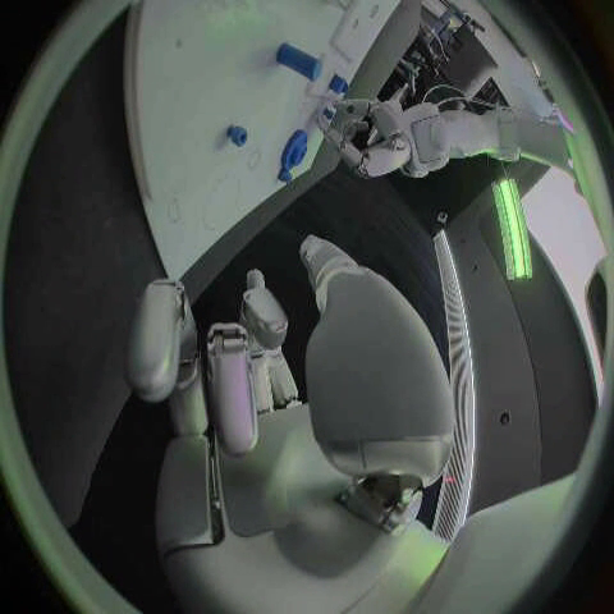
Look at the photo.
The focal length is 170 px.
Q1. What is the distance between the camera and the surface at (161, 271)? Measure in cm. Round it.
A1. ~15 cm

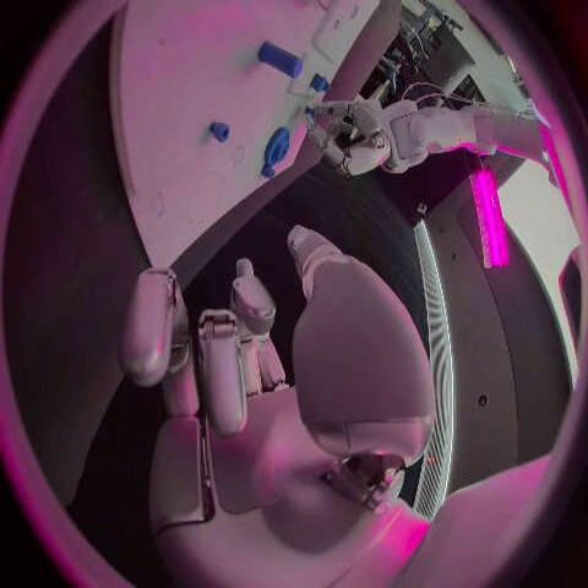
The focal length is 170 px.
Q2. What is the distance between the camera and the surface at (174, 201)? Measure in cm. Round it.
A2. ~13 cm

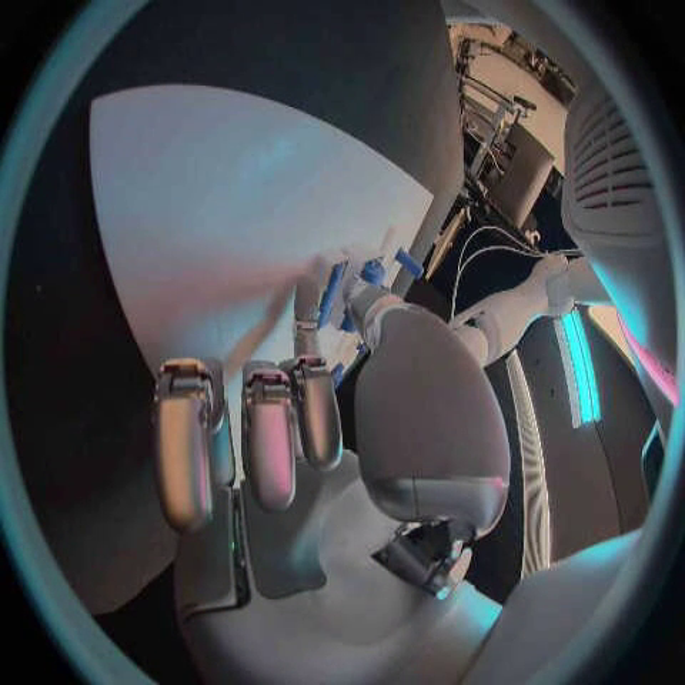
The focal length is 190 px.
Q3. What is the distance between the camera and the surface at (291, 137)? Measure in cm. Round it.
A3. ~6 cm

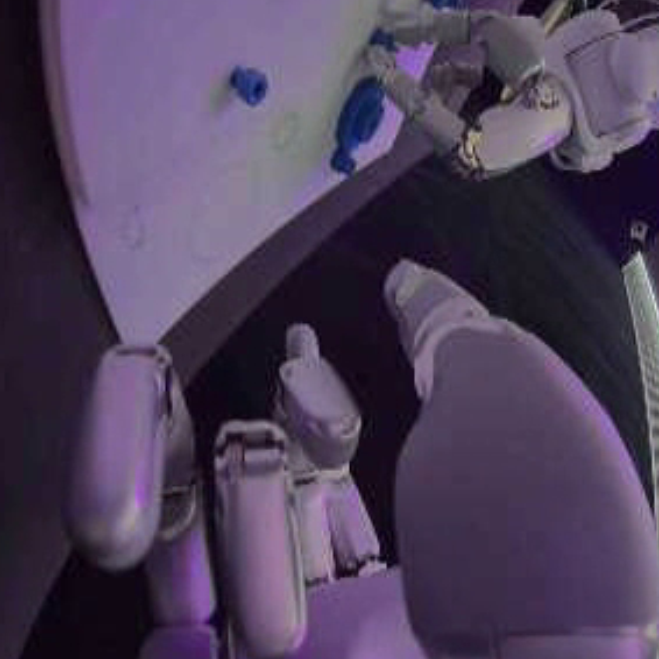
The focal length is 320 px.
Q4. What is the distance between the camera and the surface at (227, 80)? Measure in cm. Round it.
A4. ~14 cm

